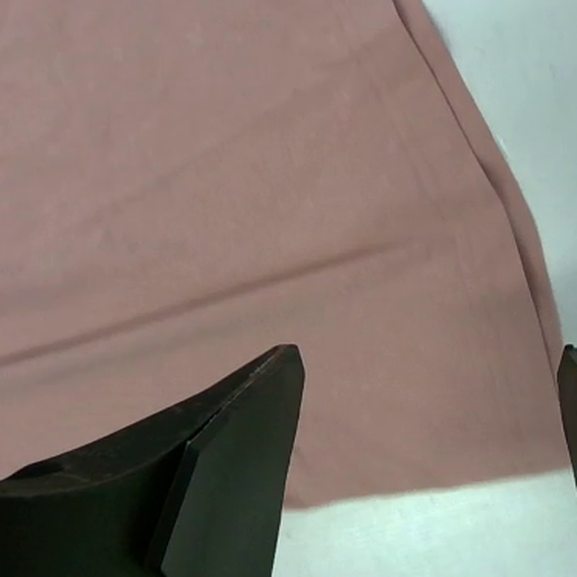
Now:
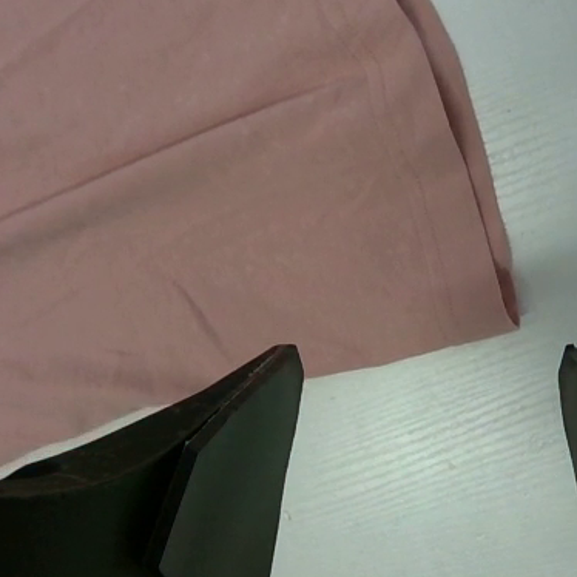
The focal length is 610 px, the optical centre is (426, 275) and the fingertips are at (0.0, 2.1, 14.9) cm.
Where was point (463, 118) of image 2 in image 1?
[539, 281]
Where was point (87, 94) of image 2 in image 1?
[198, 228]
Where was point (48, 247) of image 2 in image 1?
[147, 358]
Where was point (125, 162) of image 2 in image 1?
[228, 290]
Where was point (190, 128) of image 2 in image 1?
[291, 266]
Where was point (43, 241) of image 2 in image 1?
[143, 353]
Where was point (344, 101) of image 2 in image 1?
[434, 257]
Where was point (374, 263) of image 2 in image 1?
[451, 397]
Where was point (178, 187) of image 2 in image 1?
[275, 317]
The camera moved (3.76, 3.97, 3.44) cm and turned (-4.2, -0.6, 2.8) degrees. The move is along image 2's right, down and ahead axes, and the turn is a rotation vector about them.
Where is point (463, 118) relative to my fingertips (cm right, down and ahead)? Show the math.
Match in image 1: (539, 281)
Lens distortion: small
With the camera's turn undone = (539, 281) rotated by (4.2, 0.6, -2.8) degrees = (545, 231)
Shift in y = 231 − 118 = 113 px
Pixels from centre = 231 − 275 = -44 px
Depth = (focal length × move down − pixels from centre × move ahead) / shift = (610 × 3.97 − (-44) × 3.44) / 113 = (2421.7 − (-151.36)) / 113 = 2573.06 / 113 = 22.8 cm
Right of the camera = (x − centre x) × depth / focal length = (463 − 426) × 22.8 / 610 = 1.4 cm
Down from the camera = (y − centre y) × depth / focal length = (118 − 275) × 22.8 / 610 = -5.9 cm
From the fingertips = (right, down, depth) − fingertips = (1.4, -5.9, 22.8) − (0.0, 2.1, 14.9) = (1.4, -8.0, 7.9) cm
Between the fingers? no
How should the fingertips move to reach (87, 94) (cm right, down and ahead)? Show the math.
Match in image 1: (198, 228)
Lens distortion: small
With the camera's turn undone = (198, 228) rotated by (4.2, 0.6, -2.8) degrees = (200, 194)
Shift in x = 200 − 87 = 113 px
Pixels from centre = 200 − 426 = -226 px
Depth = (focal length × move right − pixels from centre × move ahead) / shift = (610 × 3.76 − (-226) × 3.44) / 113 = (2293.6 − (-777.44)) / 113 = 3071.04 / 113 = 27.2 cm
Right of the camera ≈ -15.3 cm
Down from the camera ≈ -8.1 cm
From the fingertips = (right, down, depth) − fingertips = (-15.3, -8.1, 27.2) − (0.0, 2.1, 14.9) = (-15.3, -10.2, 12.3) cm
Between the fingers? no
